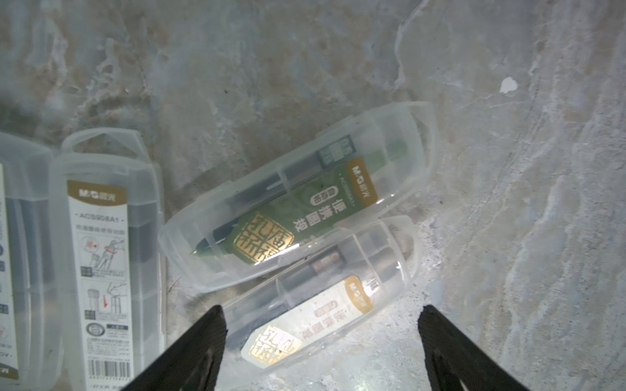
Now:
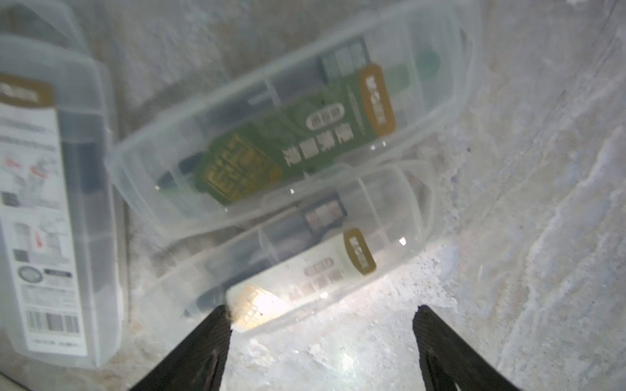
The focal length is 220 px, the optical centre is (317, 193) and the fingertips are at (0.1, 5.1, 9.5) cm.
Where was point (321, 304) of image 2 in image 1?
[330, 339]
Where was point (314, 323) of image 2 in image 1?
[325, 355]
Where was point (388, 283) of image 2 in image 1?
[386, 315]
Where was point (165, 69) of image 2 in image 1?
[201, 161]
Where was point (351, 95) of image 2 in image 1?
[342, 180]
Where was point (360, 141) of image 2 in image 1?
[351, 211]
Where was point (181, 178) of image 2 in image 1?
[214, 243]
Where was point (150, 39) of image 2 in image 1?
[190, 141]
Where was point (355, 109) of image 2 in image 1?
[346, 189]
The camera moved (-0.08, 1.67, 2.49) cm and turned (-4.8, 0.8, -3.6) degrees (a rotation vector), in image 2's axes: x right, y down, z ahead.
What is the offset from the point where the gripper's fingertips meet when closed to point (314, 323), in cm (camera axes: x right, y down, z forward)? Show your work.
In image 1: (325, 355)
Lens distortion: small
With the camera's turn undone = (325, 355) rotated by (4.8, -0.8, 3.6) degrees = (313, 328)
Shift in y = 328 - 323 = 5 px, too small to triangulate
Estimated depth ≈ 12.1 cm
Right of the camera ≈ -0.2 cm
Down from the camera ≈ 6.7 cm
From the fingertips = (right, down, depth) - fingertips = (-0.2, 6.7, 12.1) - (0.1, 5.1, 9.5) = (-0.3, 1.6, 2.6) cm
If I closed now, would that point be between the fingertips? no
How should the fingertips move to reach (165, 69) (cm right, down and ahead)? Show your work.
In image 1: (201, 161)
Lens distortion: small
With the camera's turn undone = (201, 161) rotated by (4.8, -0.8, 3.6) degrees = (198, 134)
Shift in y = 134 - 69 = 65 px
Pixels from centre = 134 - 193 = -59 px
Depth = (focal length * move down - pixels from centre * move ahead) / shift = (220 * 1.67 - (-59) * 2.49) / 65 = (367.4 - (-146.91)) / 65 = 514.31 / 65 = 7.9 cm
Right of the camera ≈ -5.5 cm
Down from the camera ≈ -4.2 cm
From the fingertips = (right, down, depth) - fingertips = (-5.5, -4.2, 7.9) - (0.1, 5.1, 9.5) = (-5.6, -9.3, -1.6) cm
If I closed now, would that point be between the fingertips? no
